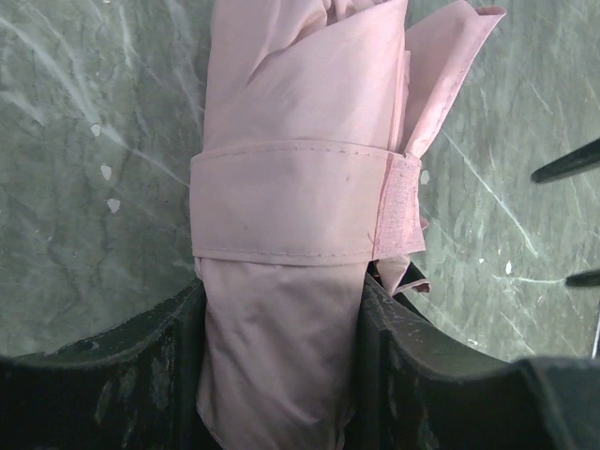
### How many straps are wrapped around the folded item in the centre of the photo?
There is one strap wrapped around the item.

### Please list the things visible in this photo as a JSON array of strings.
["folded pink fabric item with a strap", "black gripper jaws", "grey marbled surface", "dark pointed objects at the right edge"]

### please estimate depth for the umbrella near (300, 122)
about 0.098 m

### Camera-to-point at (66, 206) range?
about 0.125 m

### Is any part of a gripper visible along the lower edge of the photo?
Yes, black gripper jaws are visible there.

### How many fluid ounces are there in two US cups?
There are 16 US fluid ounces in two US cups.

